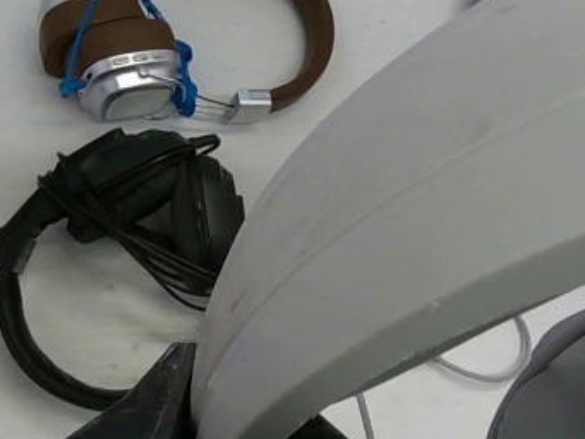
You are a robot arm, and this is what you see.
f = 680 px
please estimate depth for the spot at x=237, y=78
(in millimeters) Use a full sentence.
Seen from the camera, the spot at x=237, y=78 lies at a depth of 535 millimetres.
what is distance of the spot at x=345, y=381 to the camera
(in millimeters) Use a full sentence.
The camera sees the spot at x=345, y=381 at a depth of 75 millimetres.
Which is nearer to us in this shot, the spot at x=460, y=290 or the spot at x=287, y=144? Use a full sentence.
Out of the spot at x=460, y=290 and the spot at x=287, y=144, closest to the camera is the spot at x=460, y=290.
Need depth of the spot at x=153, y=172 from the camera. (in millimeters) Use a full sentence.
The estimated depth of the spot at x=153, y=172 from the camera is 407 millimetres.
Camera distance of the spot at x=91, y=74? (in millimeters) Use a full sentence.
The spot at x=91, y=74 is at a depth of 434 millimetres.
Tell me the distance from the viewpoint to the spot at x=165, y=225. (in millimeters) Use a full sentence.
Along the camera's viewing axis, the spot at x=165, y=225 is 435 millimetres out.
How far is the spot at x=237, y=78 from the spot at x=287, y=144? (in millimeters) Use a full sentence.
The straight-line distance between the spot at x=237, y=78 and the spot at x=287, y=144 is 65 millimetres.
